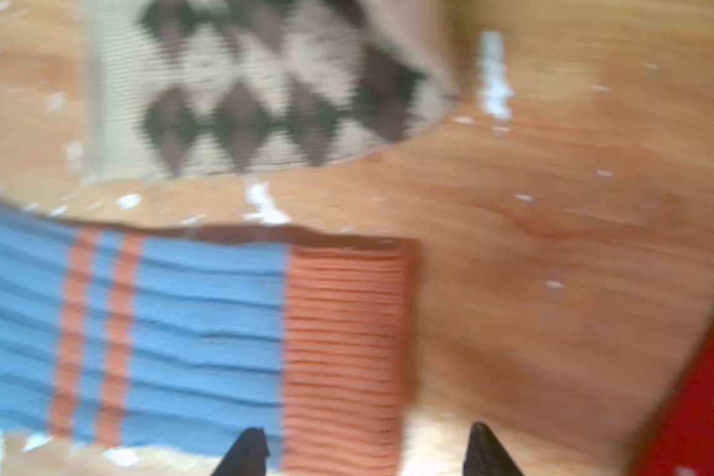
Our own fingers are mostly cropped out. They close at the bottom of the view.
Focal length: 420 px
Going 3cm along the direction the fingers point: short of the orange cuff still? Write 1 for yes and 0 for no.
1
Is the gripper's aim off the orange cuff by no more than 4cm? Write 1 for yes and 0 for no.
1
